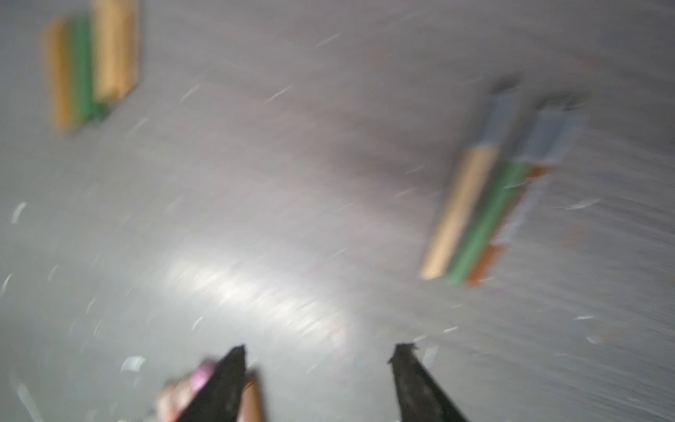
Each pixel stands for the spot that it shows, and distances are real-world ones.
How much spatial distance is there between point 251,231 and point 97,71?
5.17 inches

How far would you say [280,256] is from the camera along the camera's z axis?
0.183m

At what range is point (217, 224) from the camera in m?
0.180

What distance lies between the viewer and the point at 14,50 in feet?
0.529

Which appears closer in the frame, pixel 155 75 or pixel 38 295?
pixel 155 75

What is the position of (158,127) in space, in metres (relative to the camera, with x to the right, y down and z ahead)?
(-0.120, -0.053, 0.169)

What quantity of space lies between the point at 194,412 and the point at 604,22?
0.259 meters

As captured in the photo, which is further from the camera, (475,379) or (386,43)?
(475,379)

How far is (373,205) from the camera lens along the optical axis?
0.177 meters

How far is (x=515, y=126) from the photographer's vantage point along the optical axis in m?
0.168

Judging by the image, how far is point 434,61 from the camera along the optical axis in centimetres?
16.3

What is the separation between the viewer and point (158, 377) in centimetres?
20.0

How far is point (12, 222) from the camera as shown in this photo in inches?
7.11

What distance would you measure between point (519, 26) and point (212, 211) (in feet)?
0.719

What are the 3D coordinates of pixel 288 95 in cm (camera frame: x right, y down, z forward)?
(-3.2, -6.9, 16.6)

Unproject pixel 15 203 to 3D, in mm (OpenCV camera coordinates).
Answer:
(-236, -5, 178)

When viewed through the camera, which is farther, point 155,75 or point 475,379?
point 475,379

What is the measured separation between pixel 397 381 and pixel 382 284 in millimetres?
98

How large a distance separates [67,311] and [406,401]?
0.257 metres

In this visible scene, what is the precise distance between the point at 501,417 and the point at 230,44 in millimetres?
308

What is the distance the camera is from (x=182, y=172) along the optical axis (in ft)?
0.570
